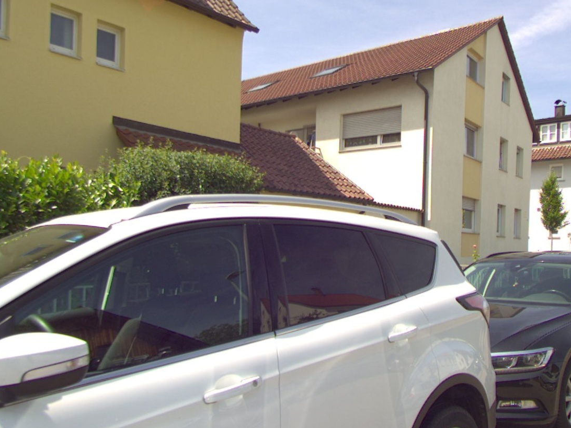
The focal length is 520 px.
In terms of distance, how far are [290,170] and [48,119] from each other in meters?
5.55

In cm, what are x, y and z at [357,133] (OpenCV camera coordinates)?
(254, -270, 1840)

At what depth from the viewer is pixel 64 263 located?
1.46m

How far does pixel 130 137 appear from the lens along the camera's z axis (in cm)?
1002

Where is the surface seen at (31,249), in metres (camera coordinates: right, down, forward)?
(-0.85, 0.12, 1.74)

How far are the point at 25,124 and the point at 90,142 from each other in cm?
117

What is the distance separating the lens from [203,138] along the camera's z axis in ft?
38.4

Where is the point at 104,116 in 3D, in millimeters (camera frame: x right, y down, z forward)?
(-3471, -1796, 10127)

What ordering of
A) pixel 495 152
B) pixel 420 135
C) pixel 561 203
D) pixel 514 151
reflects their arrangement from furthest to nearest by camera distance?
pixel 561 203, pixel 514 151, pixel 495 152, pixel 420 135

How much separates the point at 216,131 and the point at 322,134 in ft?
25.9

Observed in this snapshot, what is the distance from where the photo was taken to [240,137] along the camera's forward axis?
13.2 m

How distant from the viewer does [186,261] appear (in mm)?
1787

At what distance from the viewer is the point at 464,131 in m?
18.3

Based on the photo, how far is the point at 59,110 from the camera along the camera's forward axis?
951 centimetres

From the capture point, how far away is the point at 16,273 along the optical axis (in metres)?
1.56

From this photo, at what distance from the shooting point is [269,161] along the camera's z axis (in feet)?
41.6

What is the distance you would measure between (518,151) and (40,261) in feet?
83.1

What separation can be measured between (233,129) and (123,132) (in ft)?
9.75

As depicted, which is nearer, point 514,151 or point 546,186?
point 514,151

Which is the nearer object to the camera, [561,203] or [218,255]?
[218,255]

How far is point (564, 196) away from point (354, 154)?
50.8 feet

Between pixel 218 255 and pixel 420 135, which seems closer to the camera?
pixel 218 255

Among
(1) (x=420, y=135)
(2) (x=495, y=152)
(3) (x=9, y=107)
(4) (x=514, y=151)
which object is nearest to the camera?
(3) (x=9, y=107)
